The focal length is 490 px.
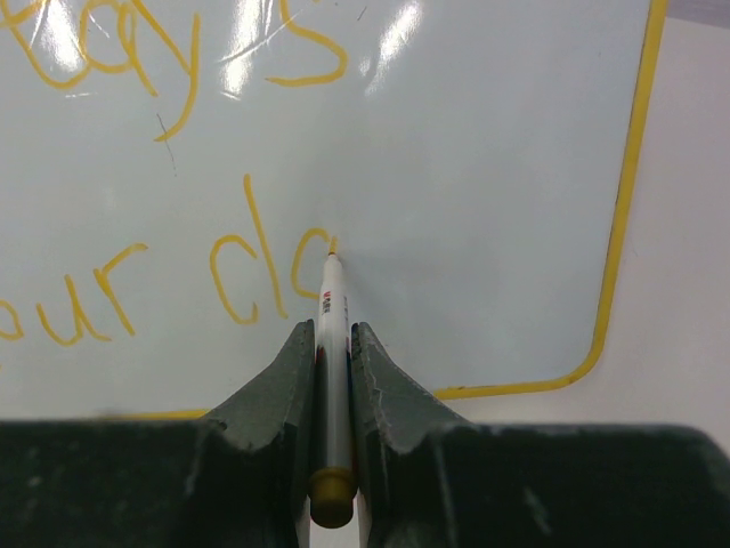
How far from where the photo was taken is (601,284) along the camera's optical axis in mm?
232

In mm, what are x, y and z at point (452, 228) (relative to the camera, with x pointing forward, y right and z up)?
(216, 37, 20)

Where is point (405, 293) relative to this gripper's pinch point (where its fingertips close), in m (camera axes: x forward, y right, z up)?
(0.080, 0.028, 0.008)

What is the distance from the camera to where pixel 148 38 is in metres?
0.18

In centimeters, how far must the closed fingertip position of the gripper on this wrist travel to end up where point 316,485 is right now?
6.6

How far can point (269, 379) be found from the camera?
0.318 ft

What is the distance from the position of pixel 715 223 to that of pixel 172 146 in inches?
14.49

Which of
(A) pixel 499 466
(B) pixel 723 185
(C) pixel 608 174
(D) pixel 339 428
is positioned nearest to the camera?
(A) pixel 499 466

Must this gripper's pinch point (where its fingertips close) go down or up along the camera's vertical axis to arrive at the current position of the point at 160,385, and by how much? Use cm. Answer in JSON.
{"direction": "down", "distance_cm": 3.9}

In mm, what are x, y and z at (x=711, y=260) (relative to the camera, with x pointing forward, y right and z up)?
(347, 236, 9)

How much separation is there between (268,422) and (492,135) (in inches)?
6.33

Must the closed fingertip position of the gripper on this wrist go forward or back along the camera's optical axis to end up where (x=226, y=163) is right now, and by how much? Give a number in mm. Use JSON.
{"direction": "forward", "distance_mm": 48}

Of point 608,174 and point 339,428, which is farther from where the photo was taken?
point 608,174

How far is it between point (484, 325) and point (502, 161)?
0.258ft

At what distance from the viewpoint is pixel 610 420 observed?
0.954ft

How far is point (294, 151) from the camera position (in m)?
0.20

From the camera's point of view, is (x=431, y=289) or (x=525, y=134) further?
(x=431, y=289)

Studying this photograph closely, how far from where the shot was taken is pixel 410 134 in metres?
0.20

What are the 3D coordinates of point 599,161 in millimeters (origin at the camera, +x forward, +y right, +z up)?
(207, 96, 46)

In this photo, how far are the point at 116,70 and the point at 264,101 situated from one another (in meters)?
0.06

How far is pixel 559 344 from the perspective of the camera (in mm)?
246

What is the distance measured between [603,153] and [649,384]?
0.551 feet

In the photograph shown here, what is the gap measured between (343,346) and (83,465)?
0.10 metres

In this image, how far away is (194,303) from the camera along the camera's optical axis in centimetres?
22.5

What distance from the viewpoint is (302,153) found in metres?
0.20

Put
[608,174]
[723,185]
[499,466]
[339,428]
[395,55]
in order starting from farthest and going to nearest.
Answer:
[723,185] → [608,174] → [395,55] → [339,428] → [499,466]

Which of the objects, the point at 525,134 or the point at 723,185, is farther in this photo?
the point at 723,185
